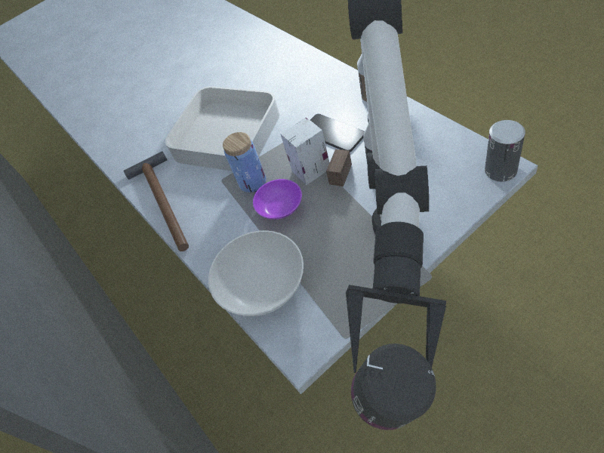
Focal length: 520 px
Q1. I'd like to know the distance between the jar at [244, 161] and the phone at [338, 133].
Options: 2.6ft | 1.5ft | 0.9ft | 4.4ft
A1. 0.9ft

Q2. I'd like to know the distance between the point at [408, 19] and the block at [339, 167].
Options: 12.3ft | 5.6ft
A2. 5.6ft

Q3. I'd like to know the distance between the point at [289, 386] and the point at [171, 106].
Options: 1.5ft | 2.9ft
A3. 2.9ft

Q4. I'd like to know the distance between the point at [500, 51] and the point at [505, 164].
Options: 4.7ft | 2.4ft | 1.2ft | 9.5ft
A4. 4.7ft

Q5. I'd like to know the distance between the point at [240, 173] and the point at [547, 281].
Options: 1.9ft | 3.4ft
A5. 3.4ft

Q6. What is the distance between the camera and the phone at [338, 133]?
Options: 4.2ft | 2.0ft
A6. 4.2ft

